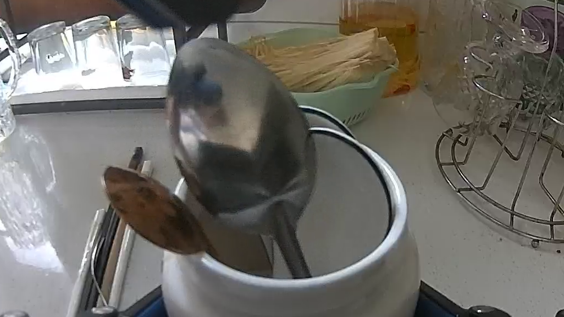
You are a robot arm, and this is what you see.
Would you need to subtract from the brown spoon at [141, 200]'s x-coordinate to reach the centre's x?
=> no
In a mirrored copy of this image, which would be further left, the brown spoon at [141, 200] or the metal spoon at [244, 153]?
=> the metal spoon
